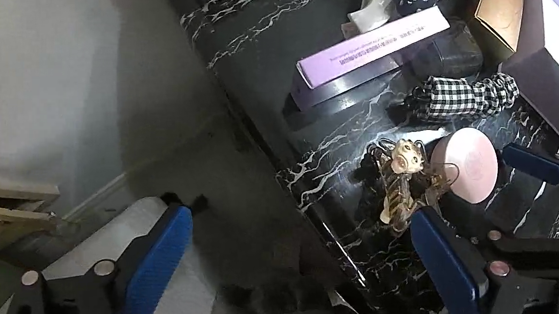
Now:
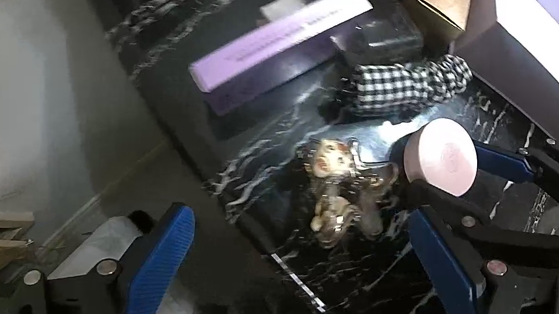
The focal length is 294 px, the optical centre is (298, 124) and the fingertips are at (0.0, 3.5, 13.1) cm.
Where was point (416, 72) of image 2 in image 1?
[476, 87]
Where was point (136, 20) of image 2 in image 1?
[214, 8]
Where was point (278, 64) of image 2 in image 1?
[368, 68]
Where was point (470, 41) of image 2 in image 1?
[518, 61]
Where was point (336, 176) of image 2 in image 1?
[409, 173]
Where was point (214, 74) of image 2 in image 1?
[320, 73]
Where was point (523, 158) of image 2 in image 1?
out of view
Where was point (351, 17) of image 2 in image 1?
[433, 33]
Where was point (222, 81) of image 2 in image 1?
[327, 80]
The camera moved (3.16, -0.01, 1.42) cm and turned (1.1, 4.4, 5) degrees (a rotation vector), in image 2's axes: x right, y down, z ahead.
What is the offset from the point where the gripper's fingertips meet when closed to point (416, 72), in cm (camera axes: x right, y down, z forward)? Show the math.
In image 1: (476, 87)
Lens distortion: too large to triangulate
Depth by eye ≈ 15.8 cm
Right of the camera ≈ 6.7 cm
Down from the camera ≈ -3.0 cm
From the fingertips = (right, down, depth) − fingertips = (6.7, -3.0, 15.8) − (0.0, 3.5, 13.1) = (6.7, -6.5, 2.7) cm
Between the fingers? no
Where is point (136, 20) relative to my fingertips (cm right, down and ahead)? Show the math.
In image 1: (214, 8)
Lens distortion: too large to triangulate
Depth by eye ≈ 16.8 cm
Right of the camera ≈ -11.0 cm
Down from the camera ≈ -7.0 cm
From the fingertips = (right, down, depth) − fingertips = (-11.0, -7.0, 16.8) − (0.0, 3.5, 13.1) = (-11.0, -10.5, 3.7) cm
Between the fingers? no
